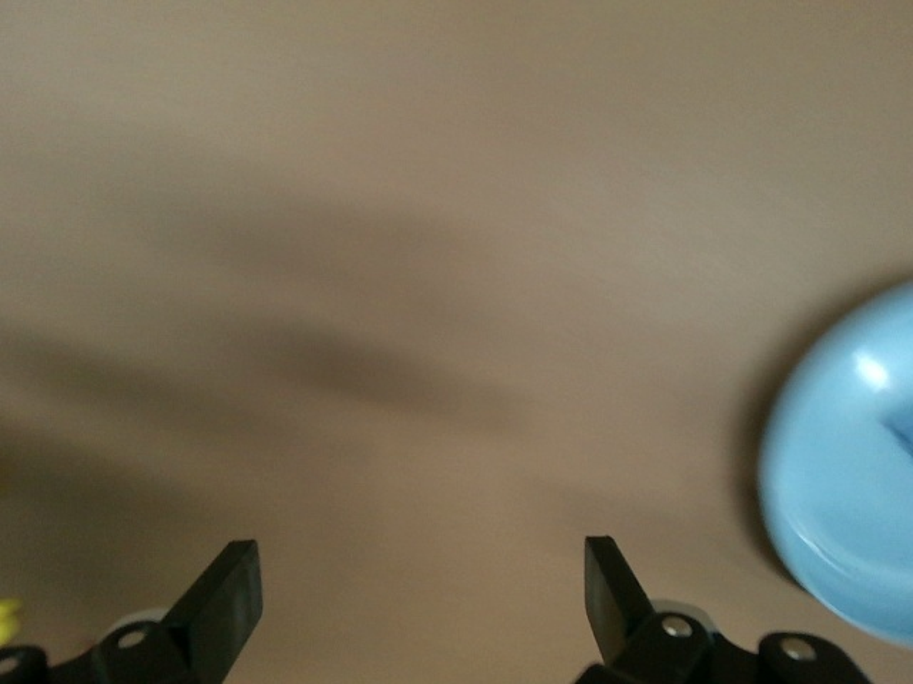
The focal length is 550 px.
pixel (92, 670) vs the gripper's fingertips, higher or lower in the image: lower
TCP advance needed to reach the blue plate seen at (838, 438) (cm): 12.8
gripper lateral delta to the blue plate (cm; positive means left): -21.5
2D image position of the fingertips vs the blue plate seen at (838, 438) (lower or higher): lower
